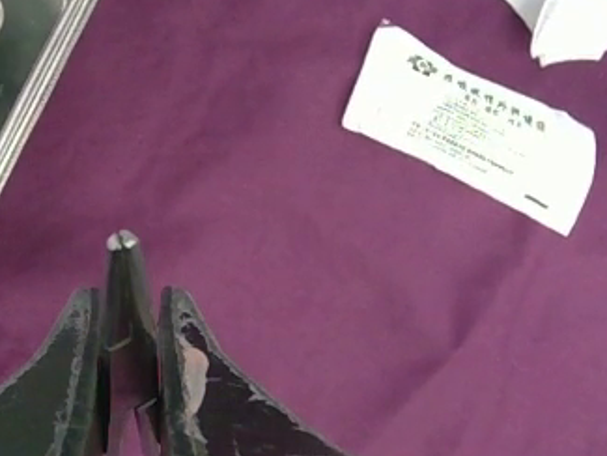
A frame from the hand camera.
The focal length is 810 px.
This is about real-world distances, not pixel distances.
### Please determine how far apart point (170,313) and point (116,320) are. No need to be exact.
1 cm.

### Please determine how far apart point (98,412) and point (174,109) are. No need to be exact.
29 cm.

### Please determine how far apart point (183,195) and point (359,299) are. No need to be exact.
9 cm.

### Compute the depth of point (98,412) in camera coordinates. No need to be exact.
9 cm.

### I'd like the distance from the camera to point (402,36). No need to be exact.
41 cm.

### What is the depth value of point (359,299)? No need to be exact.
38 cm.

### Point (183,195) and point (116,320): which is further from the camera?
Point (183,195).

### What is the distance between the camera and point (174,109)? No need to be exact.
37 cm.

